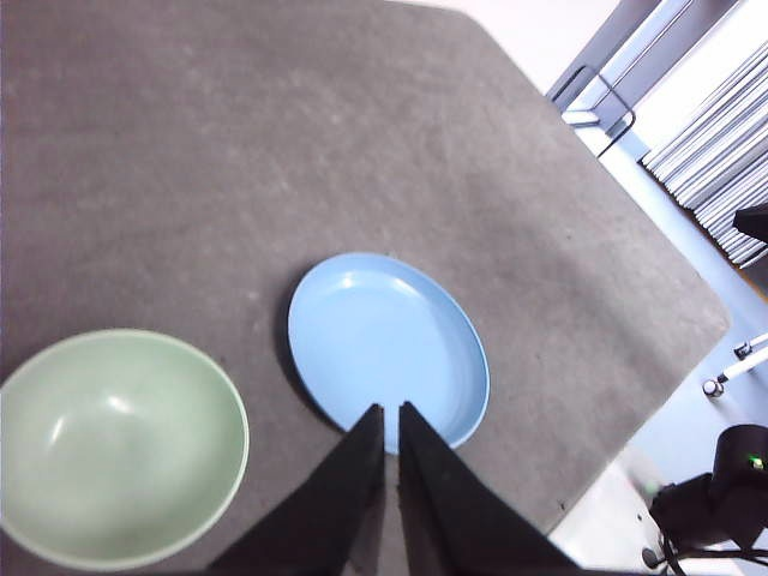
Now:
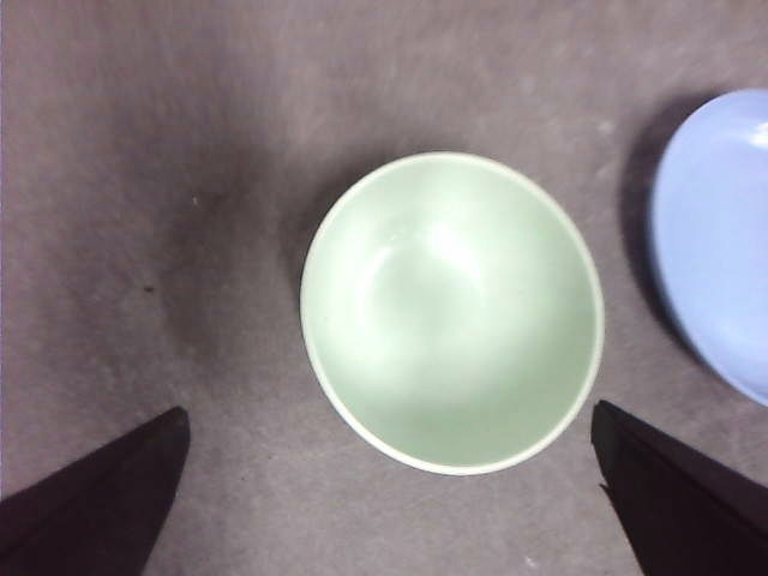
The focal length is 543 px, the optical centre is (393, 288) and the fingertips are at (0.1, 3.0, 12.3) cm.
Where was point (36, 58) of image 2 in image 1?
out of view
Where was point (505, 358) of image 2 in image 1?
[189, 475]
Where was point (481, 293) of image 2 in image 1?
[161, 433]
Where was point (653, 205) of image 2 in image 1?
[289, 342]
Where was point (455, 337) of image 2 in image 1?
[146, 472]
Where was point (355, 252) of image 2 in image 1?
[33, 427]
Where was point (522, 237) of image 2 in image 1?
[184, 380]
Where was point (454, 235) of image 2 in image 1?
[131, 396]
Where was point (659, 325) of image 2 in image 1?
[323, 424]
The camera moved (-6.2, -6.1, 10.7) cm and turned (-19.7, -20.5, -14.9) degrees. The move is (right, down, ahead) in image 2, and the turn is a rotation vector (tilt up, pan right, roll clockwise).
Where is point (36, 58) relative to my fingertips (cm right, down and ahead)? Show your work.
Match in image 1: out of view, so can't triangulate
Estimated depth ≈ 25.6 cm
Right of the camera = (x - centre x) * depth / focal length = (36 - 393) * 25.6 / 543 = -16.8 cm
Down from the camera = (y - centre y) * depth / focal length = (58 - 288) * 25.6 / 543 = -10.8 cm
Offset = (right, down, depth) - fingertips = (-16.8, -10.8, 25.6) - (0.1, 3.0, 12.3) = (-16.9, -13.8, 13.3) cm
Between the fingers? no
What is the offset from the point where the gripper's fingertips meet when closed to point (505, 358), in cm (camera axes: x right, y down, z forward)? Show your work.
Match in image 1: (189, 475)
Lens distortion: small
With the camera's turn undone = (189, 475) rotated by (19.7, 20.5, 14.9) degrees = (383, 248)
Disparity in x = 383 - 505 = -122 px
Pixels from centre = 383 - 393 = -10 px
Depth = (focal length * move right - pixels from centre * move ahead) / disparity = (543 * (-6.2) - (-10) * 10.7) / (-122) = (-3366.6 - (-107)) / (-122) = -3259.6 / (-122) = 26.7 cm
Right of the camera = (x - centre x) * depth / focal length = (505 - 393) * 26.7 / 543 = 5.5 cm
Down from the camera = (y - centre y) * depth / focal length = (358 - 288) * 26.7 / 543 = 3.4 cm
Offset = (right, down, depth) - fingertips = (5.5, 3.4, 26.7) - (0.1, 3.0, 12.3) = (5.4, 0.4, 14.4) cm
Between the fingers? no
